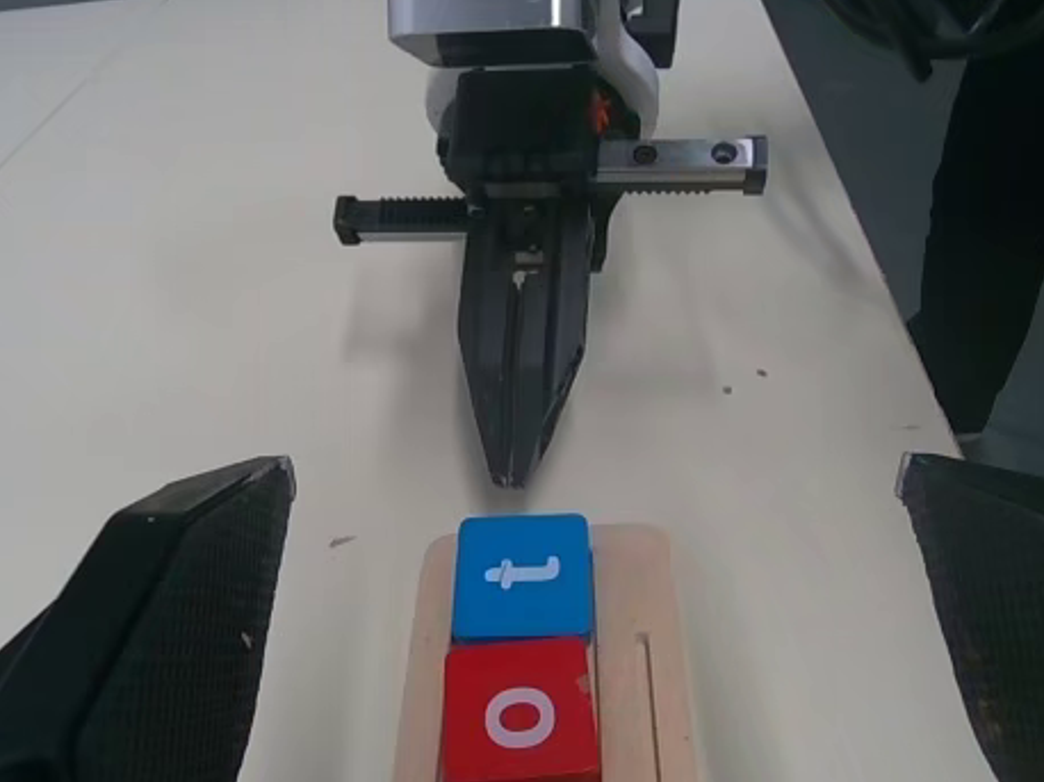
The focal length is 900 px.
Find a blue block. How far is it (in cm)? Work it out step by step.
Location: (520, 575)
Endpoints: (457, 580), (591, 575)
Size in pixels = sqrt((591 - 457)^2 + (580 - 575)^2) = 134 px
Real size: about 3.0 cm
Distance from the camera = focal length * real size / size in pixels = 900 * 3.0 / 134 = 20.1 cm
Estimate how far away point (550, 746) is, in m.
0.174
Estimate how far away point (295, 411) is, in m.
0.283
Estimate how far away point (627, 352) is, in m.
0.286
